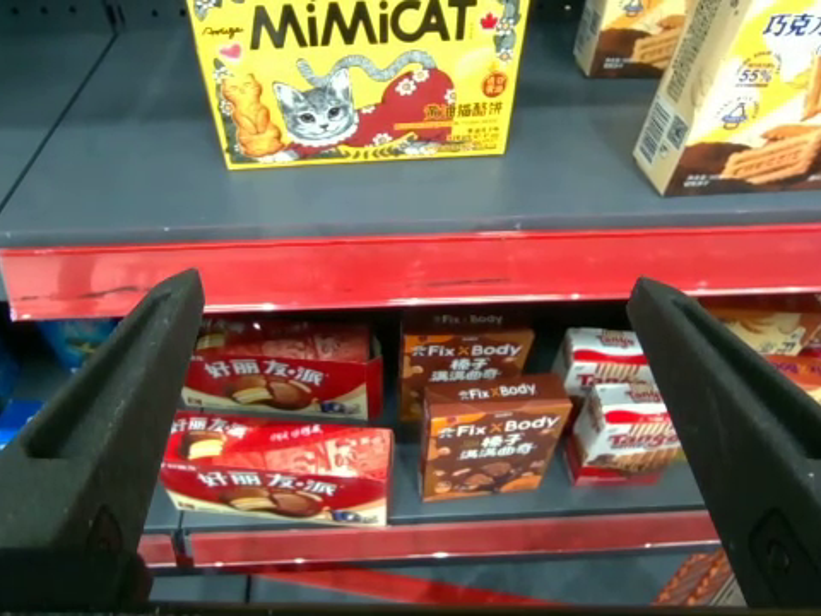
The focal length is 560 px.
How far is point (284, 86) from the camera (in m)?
0.320
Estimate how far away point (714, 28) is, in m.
0.293
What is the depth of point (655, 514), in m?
0.747
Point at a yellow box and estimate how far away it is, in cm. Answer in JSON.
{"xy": [356, 77], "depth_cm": 32.3}
